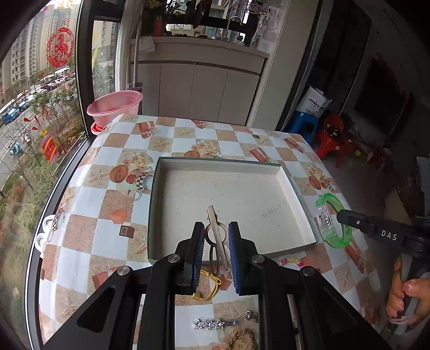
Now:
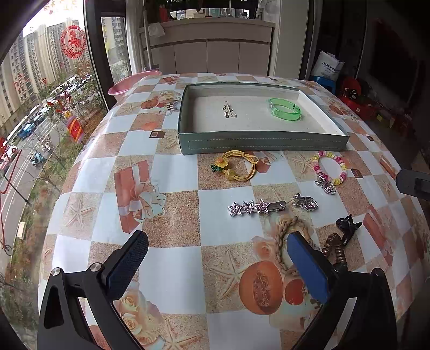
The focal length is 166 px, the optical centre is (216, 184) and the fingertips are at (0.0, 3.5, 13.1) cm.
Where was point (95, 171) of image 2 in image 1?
[72, 266]
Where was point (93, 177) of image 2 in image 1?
[73, 273]
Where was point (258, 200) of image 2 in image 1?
[216, 318]
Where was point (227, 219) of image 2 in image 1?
[191, 329]
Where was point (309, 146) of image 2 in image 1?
[274, 256]
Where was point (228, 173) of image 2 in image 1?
[193, 295]
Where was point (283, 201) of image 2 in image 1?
[237, 318]
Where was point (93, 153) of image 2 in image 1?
[66, 240]
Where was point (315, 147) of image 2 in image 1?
[280, 255]
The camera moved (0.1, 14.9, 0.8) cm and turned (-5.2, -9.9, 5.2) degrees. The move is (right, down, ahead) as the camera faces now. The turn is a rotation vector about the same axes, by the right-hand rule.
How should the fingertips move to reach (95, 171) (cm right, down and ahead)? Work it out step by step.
Same point in image 1: (72, 266)
Lens distortion: too large to triangulate
Depth ≈ 19.8 cm
Right of the camera ≈ -18.1 cm
Down from the camera ≈ -1.9 cm
From the fingertips = (right, down, depth) - fingertips = (-18.1, -1.9, 19.8) - (0.0, 3.5, 13.1) = (-18.1, -5.4, 6.7) cm
Between the fingers? no
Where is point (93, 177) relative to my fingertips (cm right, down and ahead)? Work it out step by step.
Same point in image 1: (73, 273)
Lens distortion: too large to triangulate
Depth ≈ 19.1 cm
Right of the camera ≈ -17.8 cm
Down from the camera ≈ -1.0 cm
From the fingertips = (right, down, depth) - fingertips = (-17.8, -1.0, 19.1) - (0.0, 3.5, 13.1) = (-17.8, -4.5, 6.0) cm
Between the fingers? no
